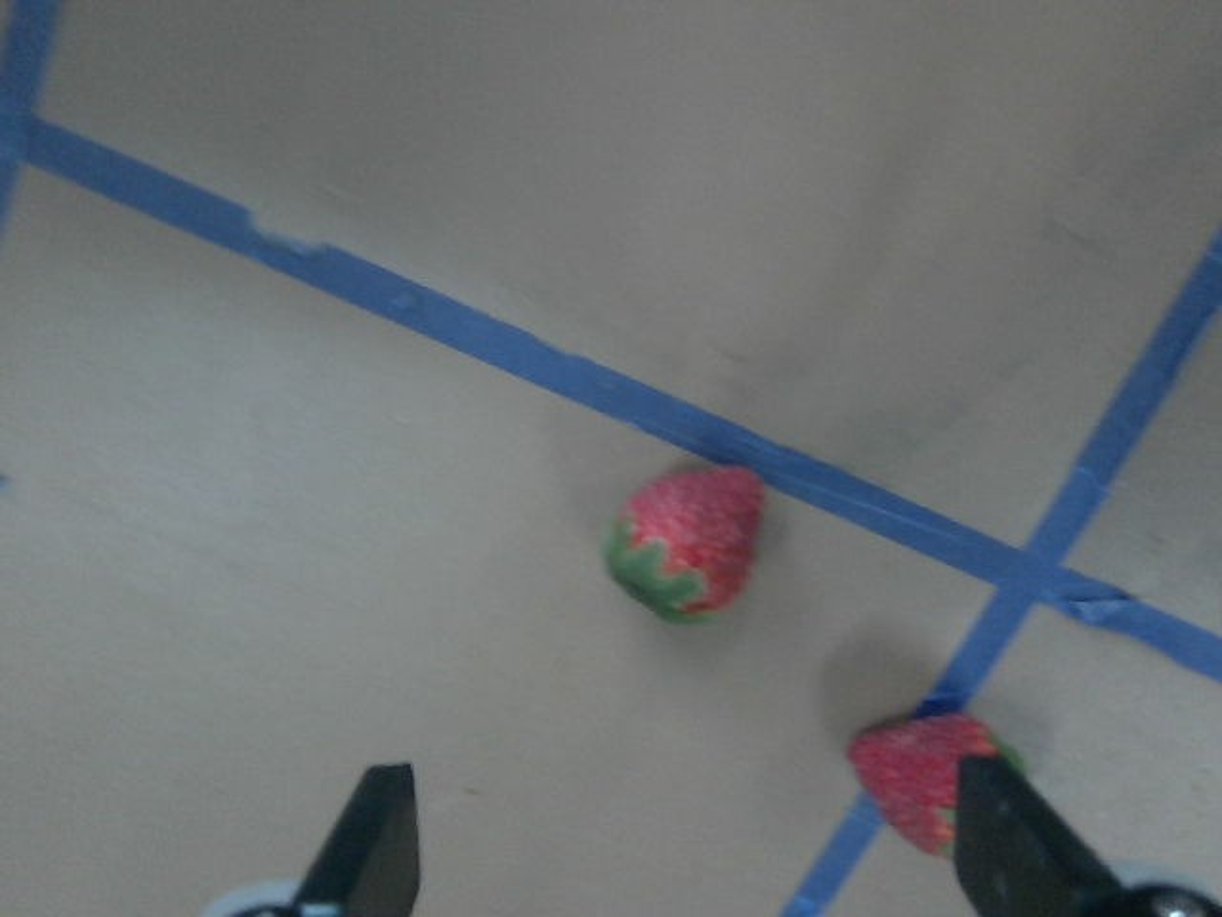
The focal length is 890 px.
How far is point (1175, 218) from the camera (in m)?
0.18
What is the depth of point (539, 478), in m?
0.20
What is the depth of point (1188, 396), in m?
0.19
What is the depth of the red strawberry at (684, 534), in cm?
18.2
